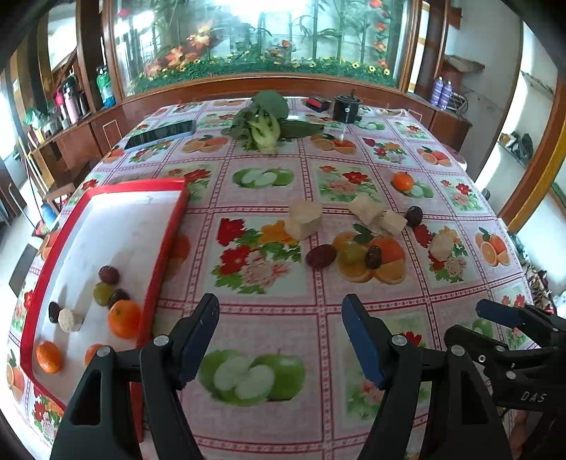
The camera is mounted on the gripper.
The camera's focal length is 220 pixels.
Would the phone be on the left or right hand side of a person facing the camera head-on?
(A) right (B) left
A
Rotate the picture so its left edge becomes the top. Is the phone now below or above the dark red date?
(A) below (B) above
B
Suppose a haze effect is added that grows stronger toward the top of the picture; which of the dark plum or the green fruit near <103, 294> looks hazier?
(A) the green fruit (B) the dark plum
B
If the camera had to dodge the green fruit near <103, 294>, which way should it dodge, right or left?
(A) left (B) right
B
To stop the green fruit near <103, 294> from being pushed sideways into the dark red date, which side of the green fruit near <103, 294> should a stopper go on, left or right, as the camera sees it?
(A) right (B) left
A
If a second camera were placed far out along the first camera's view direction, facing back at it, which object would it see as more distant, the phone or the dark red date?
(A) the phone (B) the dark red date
B
